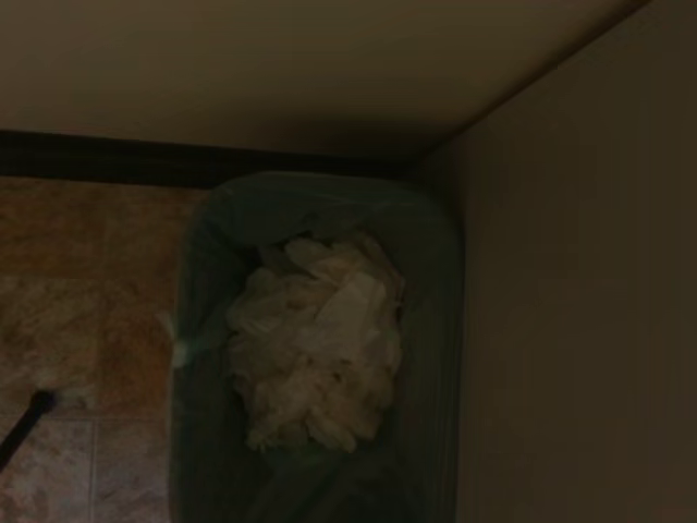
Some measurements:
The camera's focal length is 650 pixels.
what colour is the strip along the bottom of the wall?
very dark, almost black

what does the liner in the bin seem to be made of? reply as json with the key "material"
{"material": "plastic"}

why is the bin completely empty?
it isn't empty, there's a pile of crumpled, pale stuff in it.

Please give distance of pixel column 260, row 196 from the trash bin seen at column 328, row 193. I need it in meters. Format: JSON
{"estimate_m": 0.070}

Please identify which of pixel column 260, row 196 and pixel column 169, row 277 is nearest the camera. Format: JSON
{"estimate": "pixel column 260, row 196"}

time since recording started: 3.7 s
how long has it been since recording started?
3.7 s

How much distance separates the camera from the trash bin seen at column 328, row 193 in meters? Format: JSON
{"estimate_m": 0.682}

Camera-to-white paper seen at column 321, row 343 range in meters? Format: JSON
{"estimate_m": 0.845}

